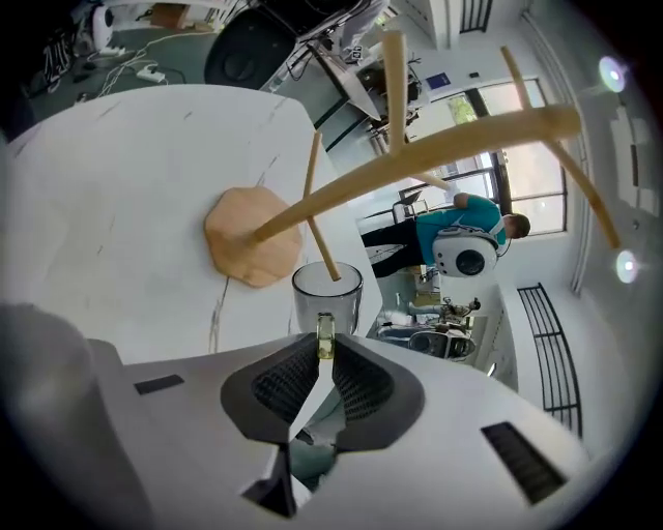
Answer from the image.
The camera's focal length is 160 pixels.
Find a peg. Give the pixel, then the depth in centimetres. (x=325, y=251), 14.2 cm
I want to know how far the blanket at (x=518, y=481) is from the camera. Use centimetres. Not in the image.
Depth-wise, which is further back, the surface at (x=271, y=143) or the surface at (x=351, y=221)? The surface at (x=351, y=221).
Need the farther of the surface at (x=289, y=258) and the surface at (x=190, y=287) from the camera. The surface at (x=289, y=258).
